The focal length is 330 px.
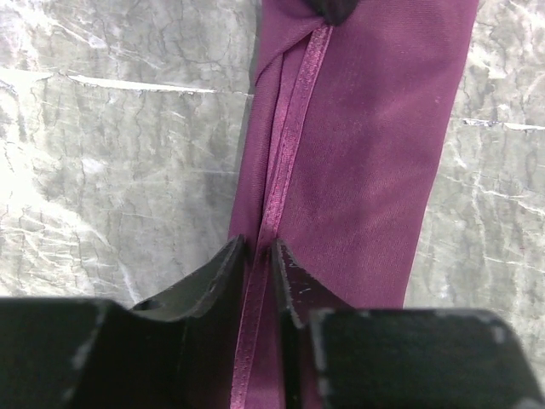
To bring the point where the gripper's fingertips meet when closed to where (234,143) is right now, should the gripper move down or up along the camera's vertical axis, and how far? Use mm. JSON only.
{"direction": "up", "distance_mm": 47}

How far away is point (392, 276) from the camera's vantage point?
6.39 inches

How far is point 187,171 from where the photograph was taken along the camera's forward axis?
6.09 inches

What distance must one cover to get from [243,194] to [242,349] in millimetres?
73

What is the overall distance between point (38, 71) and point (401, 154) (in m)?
0.167

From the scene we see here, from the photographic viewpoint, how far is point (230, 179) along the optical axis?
0.512 ft

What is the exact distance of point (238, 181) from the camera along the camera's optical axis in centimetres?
15.1

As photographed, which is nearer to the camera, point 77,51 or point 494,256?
point 77,51

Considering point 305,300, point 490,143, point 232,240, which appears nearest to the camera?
point 305,300

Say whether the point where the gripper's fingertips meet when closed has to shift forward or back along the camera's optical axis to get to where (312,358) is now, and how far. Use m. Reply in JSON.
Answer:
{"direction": "back", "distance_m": 0.116}

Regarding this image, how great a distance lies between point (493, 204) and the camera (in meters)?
0.164

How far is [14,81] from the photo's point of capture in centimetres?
14.6

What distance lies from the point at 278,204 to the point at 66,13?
0.124 m

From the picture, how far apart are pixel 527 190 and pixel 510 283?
48mm

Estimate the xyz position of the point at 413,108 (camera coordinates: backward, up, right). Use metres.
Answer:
(-0.150, 0.044, 0.064)

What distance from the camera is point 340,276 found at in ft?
0.522

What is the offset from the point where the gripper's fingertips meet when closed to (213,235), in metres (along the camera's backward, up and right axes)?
(-0.010, 0.004, -0.022)

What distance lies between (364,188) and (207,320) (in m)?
0.109

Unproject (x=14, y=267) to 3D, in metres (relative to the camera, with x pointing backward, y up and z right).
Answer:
(-0.157, -0.029, -0.123)

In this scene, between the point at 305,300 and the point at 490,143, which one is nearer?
the point at 305,300

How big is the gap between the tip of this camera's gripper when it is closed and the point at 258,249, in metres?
0.001

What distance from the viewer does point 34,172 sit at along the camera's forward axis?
152 millimetres

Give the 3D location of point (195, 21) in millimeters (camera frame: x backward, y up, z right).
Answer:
(-146, 82, -34)

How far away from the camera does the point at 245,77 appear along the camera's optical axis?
15.0 cm

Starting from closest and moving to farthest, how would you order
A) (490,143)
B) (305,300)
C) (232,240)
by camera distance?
(305,300) → (232,240) → (490,143)

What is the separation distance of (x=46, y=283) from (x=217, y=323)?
127 mm
